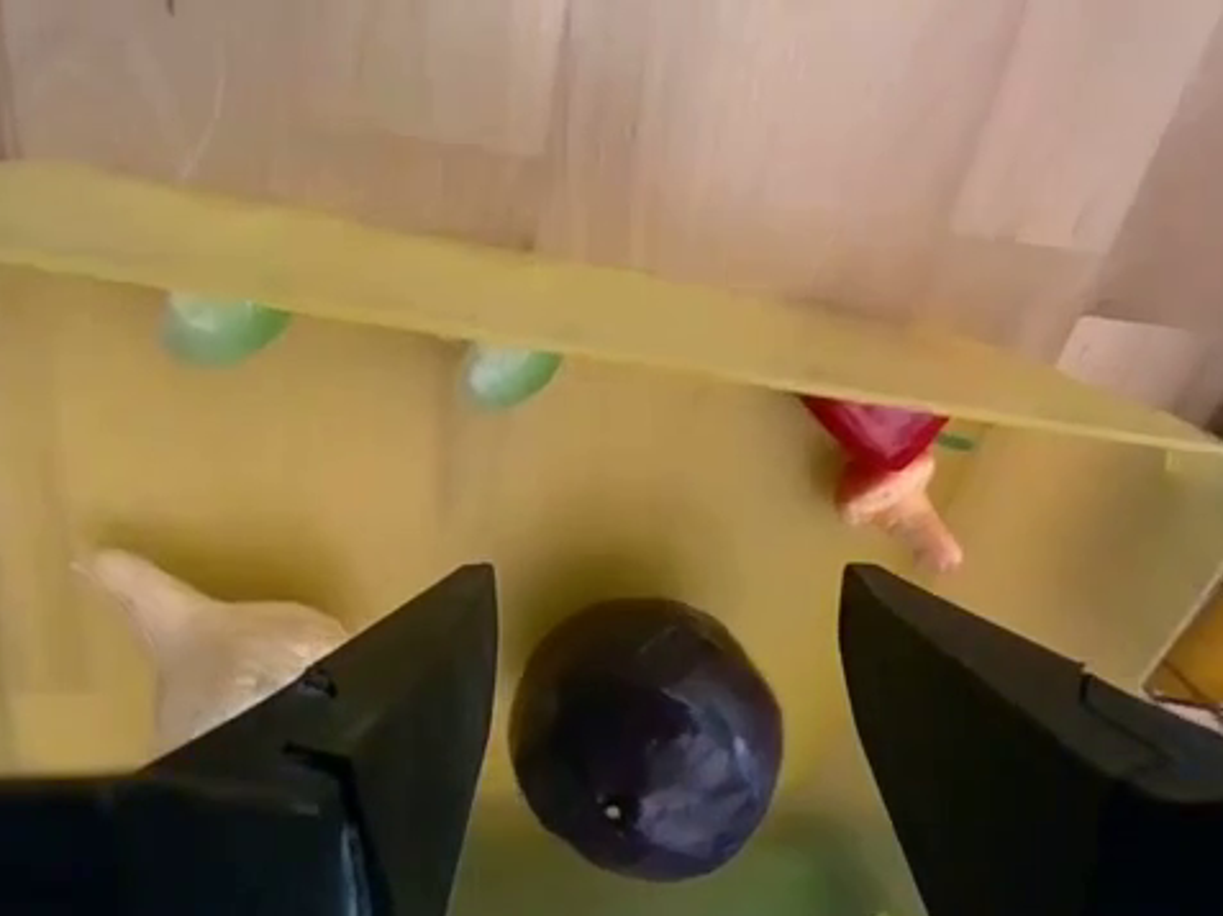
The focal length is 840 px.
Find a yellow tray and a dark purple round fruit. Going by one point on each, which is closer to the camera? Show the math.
Yellow tray: at (16, 440), depth ≈ 17.8 cm
Dark purple round fruit: at (647, 714), depth ≈ 20.6 cm
Compare the depths: 17.8 < 20.6
Closer: yellow tray
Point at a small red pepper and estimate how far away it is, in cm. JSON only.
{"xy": [888, 434], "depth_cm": 19.4}
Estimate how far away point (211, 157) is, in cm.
16.1
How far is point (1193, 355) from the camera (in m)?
0.233
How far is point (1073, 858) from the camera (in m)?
0.065
